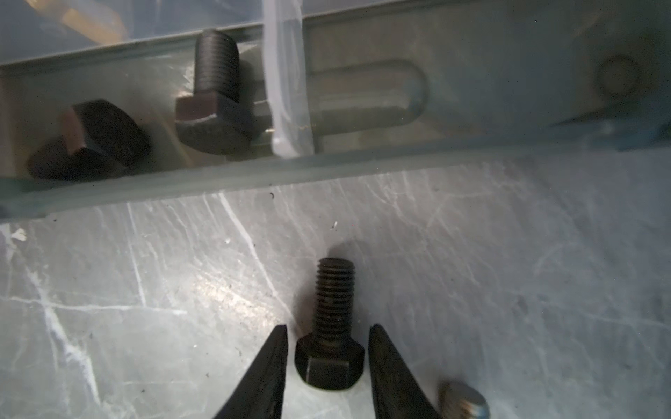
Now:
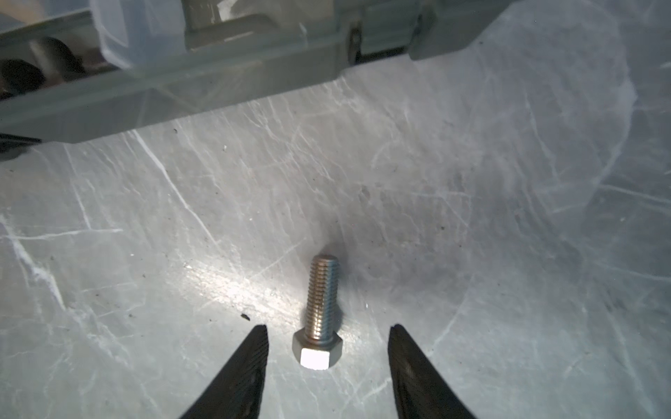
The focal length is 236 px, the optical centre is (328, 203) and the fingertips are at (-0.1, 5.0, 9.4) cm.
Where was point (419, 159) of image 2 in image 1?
[603, 270]
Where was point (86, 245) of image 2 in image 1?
[137, 325]
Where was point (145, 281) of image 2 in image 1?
[207, 383]
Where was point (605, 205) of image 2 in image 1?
out of view
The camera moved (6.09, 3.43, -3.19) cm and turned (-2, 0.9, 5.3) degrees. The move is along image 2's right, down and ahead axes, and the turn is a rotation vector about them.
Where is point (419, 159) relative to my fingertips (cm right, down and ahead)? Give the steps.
In image 1: (603, 270)
Lens distortion: small
Corrected for the turn = (603, 270) rotated by (2, -0.9, -5.3) degrees = (597, 235)
Disparity in x = 597 - 419 = 178 px
Pixels from centre = 597 - 328 = 269 px
Depth = (focal length * move right - pixels from centre * move ahead) / disparity = (236 * 6.09 - 269 * (-3.19)) / 178 = (1437.24 - (-858.11)) / 178 = 2295.35 / 178 = 12.9 cm
Right of the camera = (x - centre x) * depth / focal length = (419 - 328) * 12.9 / 236 = 5.0 cm
Down from the camera = (y - centre y) * depth / focal length = (159 - 203) * 12.9 / 236 = -2.4 cm
From the fingertips = (right, down, depth) - fingertips = (5.0, -2.4, 12.9) - (-0.1, 5.0, 9.4) = (5.1, -7.4, 3.5) cm
Would closing now pinch that exact spot? no
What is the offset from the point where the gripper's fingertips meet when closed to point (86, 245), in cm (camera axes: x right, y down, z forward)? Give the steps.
In image 1: (137, 325)
Lens distortion: small
Corrected for the turn = (137, 325) rotated by (2, -0.9, -5.3) degrees = (146, 333)
Disparity in y = 333 - 245 = 88 px
Pixels from centre = 333 - 203 = 130 px
Depth = (focal length * move down - pixels from centre * move ahead) / disparity = (236 * 3.43 - 130 * (-3.19)) / 88 = (809.48 - (-414.7)) / 88 = 1224.18 / 88 = 13.9 cm
Right of the camera: about -14.3 cm
Down from the camera: about 2.3 cm
From the fingertips = (right, down, depth) - fingertips = (-14.3, 2.3, 13.9) - (-0.1, 5.0, 9.4) = (-14.2, -2.7, 4.5) cm
Would closing now pinch that exact spot? no
